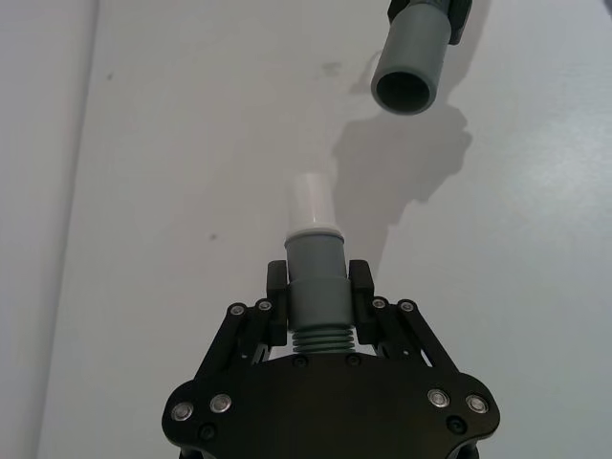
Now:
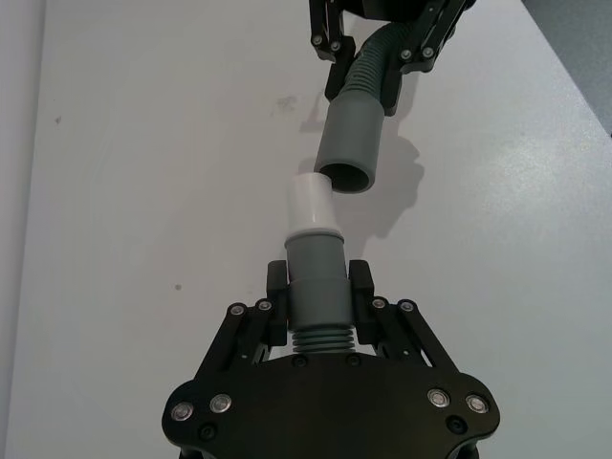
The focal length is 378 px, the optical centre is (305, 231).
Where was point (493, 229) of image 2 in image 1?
[539, 203]
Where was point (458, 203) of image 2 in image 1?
[503, 174]
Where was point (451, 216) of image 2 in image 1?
[495, 187]
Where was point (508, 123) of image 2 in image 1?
[565, 96]
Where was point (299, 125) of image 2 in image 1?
[345, 89]
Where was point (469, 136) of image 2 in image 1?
[521, 107]
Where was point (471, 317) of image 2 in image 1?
[508, 290]
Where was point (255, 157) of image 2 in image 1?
[299, 119]
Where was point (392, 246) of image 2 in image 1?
[431, 213]
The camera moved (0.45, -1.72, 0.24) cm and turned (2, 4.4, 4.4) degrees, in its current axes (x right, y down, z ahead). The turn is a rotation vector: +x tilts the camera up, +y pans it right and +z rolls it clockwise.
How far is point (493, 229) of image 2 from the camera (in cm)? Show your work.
In image 1: (539, 203)
Lens distortion: small
Without the rotation = (539, 203) rotated by (-2, -4.4, -4.4) degrees = (498, 201)
Parallax in y = 201 - 229 = -28 px
Pixels from centre = 201 - 231 = -30 px
Depth = (focal length * move down - pixels from centre * move ahead) / parallax = (378 * (-1.72) - (-30) * 0.24) / (-28) = (-650.16 - (-7.2)) / (-28) = -642.96 / (-28) = 23.0 cm
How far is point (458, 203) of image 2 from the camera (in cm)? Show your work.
In image 1: (503, 174)
Lens distortion: small
Without the rotation = (503, 174) rotated by (-2, -4.4, -4.4) degrees = (462, 176)
Parallax in y = 176 - 203 = -27 px
Pixels from centre = 176 - 231 = -55 px
Depth = (focal length * move down - pixels from centre * move ahead) / parallax = (378 * (-1.72) - (-55) * 0.24) / (-27) = (-650.16 - (-13.2)) / (-27) = -636.96 / (-27) = 23.6 cm
